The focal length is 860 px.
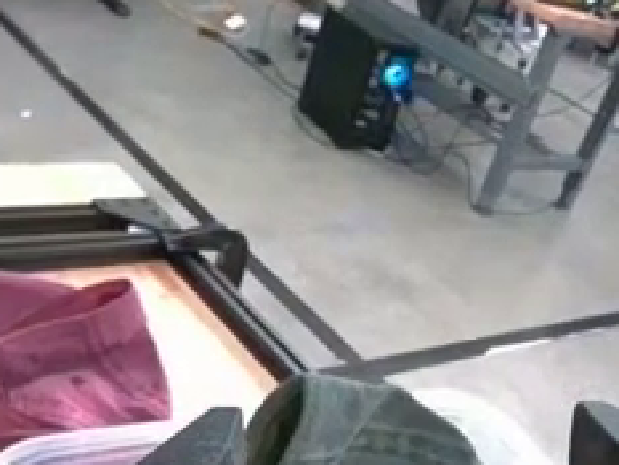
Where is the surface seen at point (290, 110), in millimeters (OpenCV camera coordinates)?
(-82, -576, 4222)

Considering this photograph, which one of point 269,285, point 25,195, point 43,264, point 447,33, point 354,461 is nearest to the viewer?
point 354,461

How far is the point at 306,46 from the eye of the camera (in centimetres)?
523.4

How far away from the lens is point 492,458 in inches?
16.54

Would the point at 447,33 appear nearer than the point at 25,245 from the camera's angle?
No

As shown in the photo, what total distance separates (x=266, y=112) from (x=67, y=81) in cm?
89.3

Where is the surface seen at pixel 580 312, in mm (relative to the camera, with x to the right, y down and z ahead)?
(999, 294, 3137)

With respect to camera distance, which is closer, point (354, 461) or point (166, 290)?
point (354, 461)

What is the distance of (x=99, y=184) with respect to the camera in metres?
0.87

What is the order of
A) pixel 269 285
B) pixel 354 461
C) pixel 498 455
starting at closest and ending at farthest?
1. pixel 354 461
2. pixel 498 455
3. pixel 269 285

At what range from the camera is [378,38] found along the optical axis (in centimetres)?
399.1

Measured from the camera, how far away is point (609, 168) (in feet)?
16.22

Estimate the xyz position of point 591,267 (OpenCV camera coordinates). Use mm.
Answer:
(1169, 145, 3546)

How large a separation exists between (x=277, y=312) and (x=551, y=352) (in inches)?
37.13

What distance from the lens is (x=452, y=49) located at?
394.6cm

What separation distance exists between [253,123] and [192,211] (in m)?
1.05

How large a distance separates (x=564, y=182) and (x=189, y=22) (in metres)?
2.32

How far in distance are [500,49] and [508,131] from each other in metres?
0.54

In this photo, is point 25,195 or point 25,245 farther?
point 25,195

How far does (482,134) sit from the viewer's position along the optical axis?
4449 mm

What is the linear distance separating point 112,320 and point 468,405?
0.26 m

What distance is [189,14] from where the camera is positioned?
5.21 meters

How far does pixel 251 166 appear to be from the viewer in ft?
11.38
